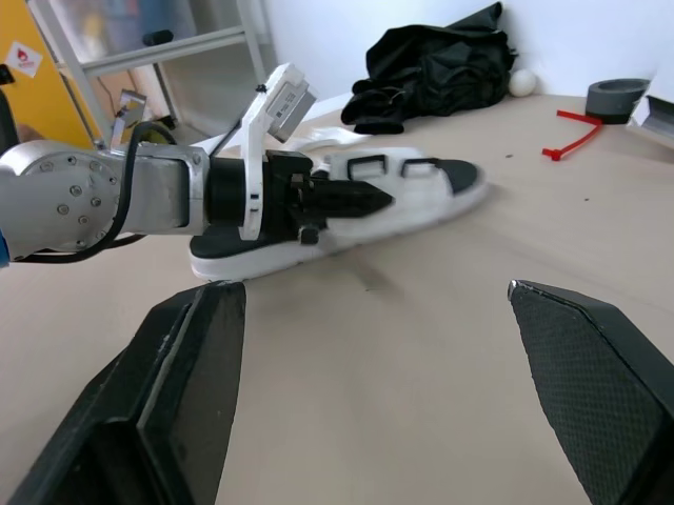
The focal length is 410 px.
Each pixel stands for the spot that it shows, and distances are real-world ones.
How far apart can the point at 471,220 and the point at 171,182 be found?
224 mm

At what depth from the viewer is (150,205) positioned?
0.260m

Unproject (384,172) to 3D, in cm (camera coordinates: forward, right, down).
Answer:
(33.2, 3.7, -6.6)

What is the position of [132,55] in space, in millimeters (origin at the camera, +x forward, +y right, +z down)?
(1113, -561, -542)

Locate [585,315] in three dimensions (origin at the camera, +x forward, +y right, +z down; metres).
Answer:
(0.072, 0.043, 0.011)

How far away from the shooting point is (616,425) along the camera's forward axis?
63 mm

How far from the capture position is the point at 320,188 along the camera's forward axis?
0.979 ft

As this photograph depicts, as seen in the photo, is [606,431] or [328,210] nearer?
[606,431]

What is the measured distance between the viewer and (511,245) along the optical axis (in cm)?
29.3

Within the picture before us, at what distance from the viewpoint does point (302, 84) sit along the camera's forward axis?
28.9 cm

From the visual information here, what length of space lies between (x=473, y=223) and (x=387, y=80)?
1.355 feet

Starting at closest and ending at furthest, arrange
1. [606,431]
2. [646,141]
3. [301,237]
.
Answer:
[606,431], [301,237], [646,141]

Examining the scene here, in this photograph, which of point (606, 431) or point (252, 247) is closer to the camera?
point (606, 431)

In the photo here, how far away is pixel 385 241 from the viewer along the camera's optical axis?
327 mm

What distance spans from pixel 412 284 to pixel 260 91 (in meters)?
0.168

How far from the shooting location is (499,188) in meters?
0.371

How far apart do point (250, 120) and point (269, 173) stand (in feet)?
0.118

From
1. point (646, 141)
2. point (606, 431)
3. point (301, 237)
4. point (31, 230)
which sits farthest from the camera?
point (646, 141)

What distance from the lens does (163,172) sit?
259 millimetres

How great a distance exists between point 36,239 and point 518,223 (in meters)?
0.319

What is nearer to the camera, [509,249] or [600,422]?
[600,422]

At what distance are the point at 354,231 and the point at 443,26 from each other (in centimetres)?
50.5

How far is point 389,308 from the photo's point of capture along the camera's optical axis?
0.259 m
